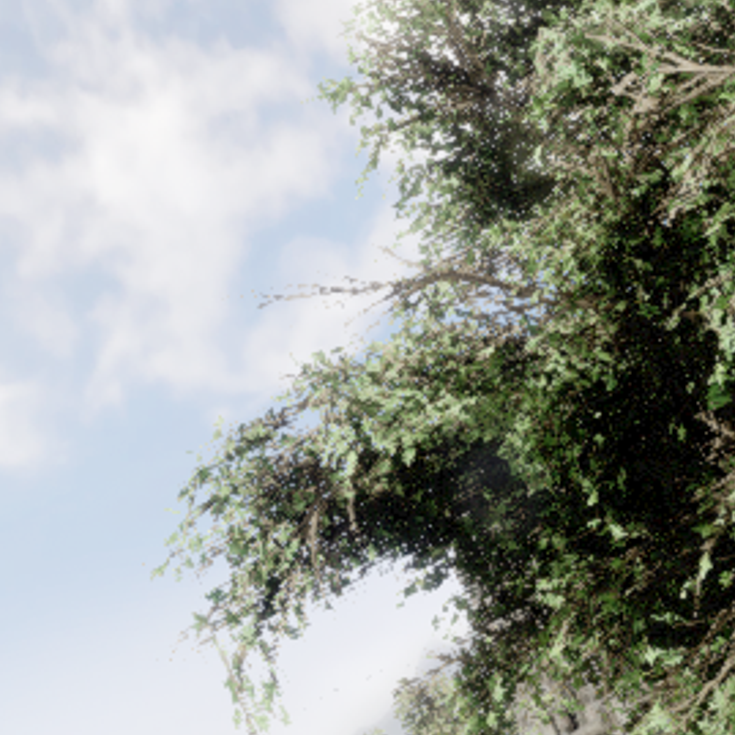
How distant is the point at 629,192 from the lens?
3786mm

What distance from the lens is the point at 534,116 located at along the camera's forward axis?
4.86 meters

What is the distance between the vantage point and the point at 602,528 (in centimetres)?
481

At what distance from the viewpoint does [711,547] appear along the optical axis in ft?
14.7

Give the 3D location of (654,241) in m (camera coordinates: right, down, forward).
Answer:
(1.28, -0.56, 3.67)

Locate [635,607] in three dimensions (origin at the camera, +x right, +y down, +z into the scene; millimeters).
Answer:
(1339, 1162, 4229)

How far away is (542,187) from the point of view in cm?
651

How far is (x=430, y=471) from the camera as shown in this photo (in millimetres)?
6024

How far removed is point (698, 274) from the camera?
366cm

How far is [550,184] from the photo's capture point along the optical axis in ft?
21.8

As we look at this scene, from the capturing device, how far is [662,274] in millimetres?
3959
